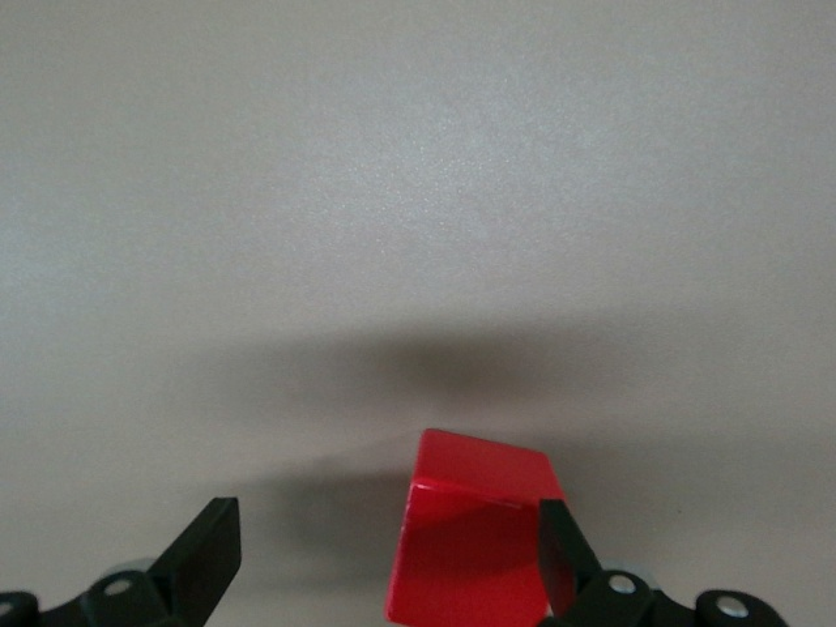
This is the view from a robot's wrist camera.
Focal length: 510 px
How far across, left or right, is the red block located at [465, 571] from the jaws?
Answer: right: 2.4 centimeters
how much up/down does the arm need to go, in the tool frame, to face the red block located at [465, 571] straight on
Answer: down: 1.3 centimeters
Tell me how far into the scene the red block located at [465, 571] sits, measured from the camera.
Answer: ~15.3 centimeters
